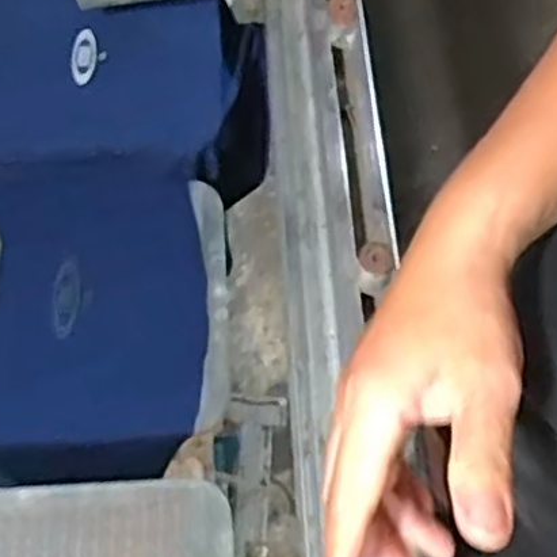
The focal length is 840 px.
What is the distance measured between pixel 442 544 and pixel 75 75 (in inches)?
19.04

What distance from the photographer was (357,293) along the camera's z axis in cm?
58.8

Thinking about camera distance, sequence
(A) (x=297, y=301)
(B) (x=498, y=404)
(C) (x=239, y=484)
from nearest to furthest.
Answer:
(B) (x=498, y=404) < (A) (x=297, y=301) < (C) (x=239, y=484)

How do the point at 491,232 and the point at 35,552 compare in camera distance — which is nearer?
the point at 491,232

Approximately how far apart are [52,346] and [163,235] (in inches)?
4.52

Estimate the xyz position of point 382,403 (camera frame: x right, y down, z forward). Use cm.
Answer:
(4.3, 5.0, 34.7)

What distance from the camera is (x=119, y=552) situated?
52.2 cm

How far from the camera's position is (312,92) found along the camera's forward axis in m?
0.681

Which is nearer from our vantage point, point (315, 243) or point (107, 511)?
point (107, 511)

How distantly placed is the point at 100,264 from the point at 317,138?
0.663ft

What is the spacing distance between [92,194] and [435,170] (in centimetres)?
159.4

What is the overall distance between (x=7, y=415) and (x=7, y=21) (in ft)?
1.141

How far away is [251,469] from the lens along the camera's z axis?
1.009m

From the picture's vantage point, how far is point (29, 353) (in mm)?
579

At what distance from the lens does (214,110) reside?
710 millimetres

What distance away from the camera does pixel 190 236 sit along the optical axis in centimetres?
62.8

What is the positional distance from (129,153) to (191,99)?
0.270 feet

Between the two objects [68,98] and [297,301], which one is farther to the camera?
[68,98]

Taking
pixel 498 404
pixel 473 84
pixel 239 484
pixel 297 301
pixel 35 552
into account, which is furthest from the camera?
pixel 473 84

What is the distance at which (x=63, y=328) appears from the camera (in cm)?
58.6

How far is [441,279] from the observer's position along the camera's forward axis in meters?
0.358

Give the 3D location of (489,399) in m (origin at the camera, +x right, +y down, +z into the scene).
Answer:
(0.083, 0.047, 0.334)

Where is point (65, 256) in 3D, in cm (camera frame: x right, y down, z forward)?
(-15.5, -1.6, 60.6)
